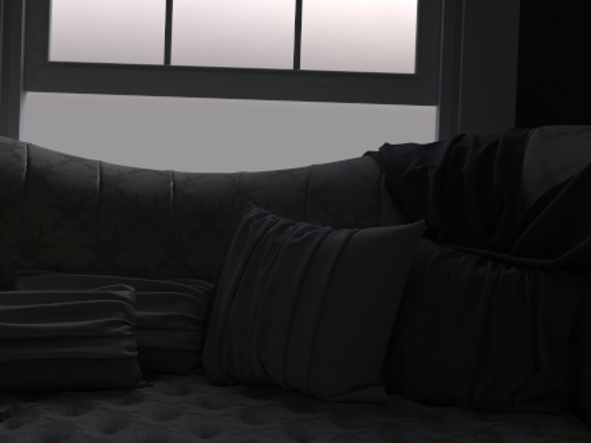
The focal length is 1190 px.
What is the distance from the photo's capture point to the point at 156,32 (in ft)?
12.8

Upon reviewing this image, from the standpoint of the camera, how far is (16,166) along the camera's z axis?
333 cm

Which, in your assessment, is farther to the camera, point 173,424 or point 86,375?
point 86,375

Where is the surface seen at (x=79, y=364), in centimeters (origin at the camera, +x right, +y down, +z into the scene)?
(-51, 34, 284)

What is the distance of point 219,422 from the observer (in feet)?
8.68

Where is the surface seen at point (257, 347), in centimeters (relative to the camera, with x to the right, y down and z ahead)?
(-9, 31, 295)

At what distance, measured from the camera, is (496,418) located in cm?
283

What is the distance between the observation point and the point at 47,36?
387 centimetres

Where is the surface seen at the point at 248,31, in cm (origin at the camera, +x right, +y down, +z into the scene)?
(-16, -63, 389)

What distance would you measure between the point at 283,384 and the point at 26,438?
69cm

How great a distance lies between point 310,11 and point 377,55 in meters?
0.26

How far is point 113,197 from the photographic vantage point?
333 cm

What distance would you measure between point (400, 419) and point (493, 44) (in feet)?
5.01

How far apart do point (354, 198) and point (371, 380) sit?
1.94 ft

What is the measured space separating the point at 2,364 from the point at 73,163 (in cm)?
80

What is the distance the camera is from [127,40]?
3895mm

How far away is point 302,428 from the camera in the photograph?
264 cm

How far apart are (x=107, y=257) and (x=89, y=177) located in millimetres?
257

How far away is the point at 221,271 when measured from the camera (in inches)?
129
